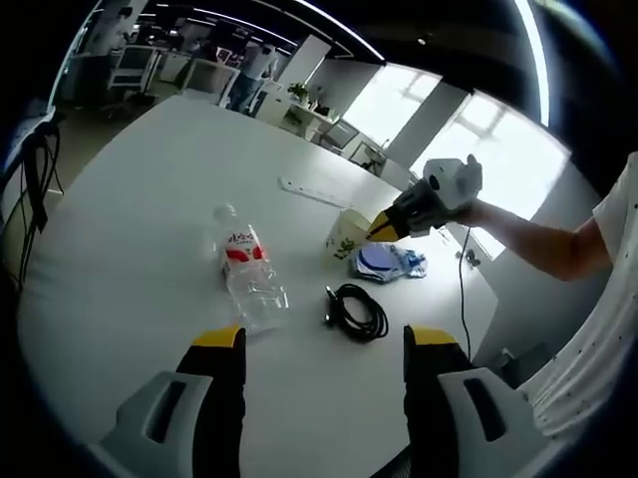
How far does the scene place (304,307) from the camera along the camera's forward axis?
0.28 metres

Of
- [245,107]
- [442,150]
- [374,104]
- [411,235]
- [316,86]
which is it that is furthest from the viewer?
[316,86]

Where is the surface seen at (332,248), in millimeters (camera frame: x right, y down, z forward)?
(13, 19, 351)

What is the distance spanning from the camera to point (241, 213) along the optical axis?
34.3cm

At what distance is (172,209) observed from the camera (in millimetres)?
255

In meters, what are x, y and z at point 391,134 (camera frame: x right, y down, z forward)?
(1.139, -1.750, 3.176)

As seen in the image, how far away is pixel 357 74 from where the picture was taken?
155.88 inches

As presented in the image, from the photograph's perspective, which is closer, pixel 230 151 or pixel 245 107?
pixel 230 151

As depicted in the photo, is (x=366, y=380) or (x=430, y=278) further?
(x=430, y=278)

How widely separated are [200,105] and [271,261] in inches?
31.57

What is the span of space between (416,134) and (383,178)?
1856 mm

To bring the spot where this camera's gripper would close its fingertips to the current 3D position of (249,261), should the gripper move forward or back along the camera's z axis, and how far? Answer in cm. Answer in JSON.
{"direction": "forward", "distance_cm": 9.0}

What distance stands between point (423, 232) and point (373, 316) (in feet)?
0.53

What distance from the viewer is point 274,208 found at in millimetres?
412

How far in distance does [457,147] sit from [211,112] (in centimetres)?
286.5

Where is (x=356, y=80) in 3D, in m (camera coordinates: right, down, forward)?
(0.758, -3.764, 3.976)

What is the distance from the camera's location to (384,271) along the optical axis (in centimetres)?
47.1

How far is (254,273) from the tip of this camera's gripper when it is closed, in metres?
0.12

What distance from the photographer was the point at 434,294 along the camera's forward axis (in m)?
0.57

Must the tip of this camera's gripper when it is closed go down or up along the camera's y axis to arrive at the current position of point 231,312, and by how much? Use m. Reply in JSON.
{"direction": "down", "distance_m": 0.035}

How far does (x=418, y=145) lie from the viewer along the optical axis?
2.71 metres

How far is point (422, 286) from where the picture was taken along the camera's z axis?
555mm

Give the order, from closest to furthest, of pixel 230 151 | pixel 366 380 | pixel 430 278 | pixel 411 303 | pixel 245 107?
pixel 366 380, pixel 411 303, pixel 230 151, pixel 430 278, pixel 245 107

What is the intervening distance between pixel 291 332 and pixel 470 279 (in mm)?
1208

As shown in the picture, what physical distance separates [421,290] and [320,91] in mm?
6235

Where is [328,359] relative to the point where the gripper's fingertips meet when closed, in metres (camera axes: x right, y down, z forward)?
(0.007, 0.106, 0.111)

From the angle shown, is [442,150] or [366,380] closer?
[366,380]
